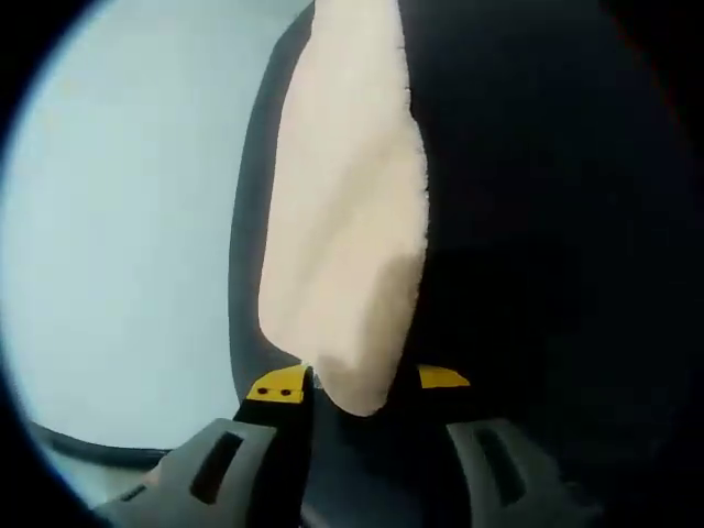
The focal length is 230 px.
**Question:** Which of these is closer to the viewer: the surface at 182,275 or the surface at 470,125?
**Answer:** The surface at 470,125.

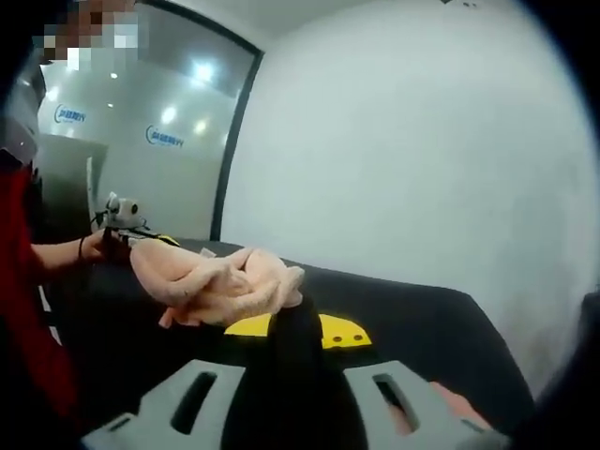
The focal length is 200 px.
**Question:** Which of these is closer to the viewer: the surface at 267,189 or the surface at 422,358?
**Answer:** The surface at 422,358.

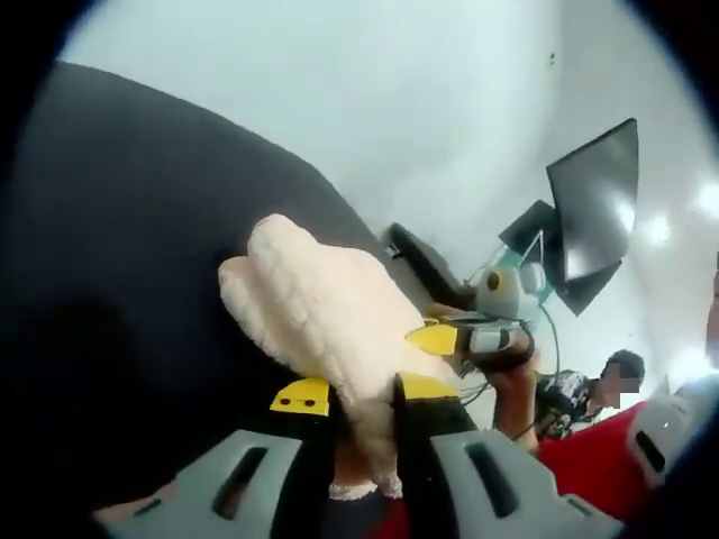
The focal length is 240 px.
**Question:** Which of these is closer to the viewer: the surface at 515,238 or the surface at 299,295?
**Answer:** The surface at 299,295.

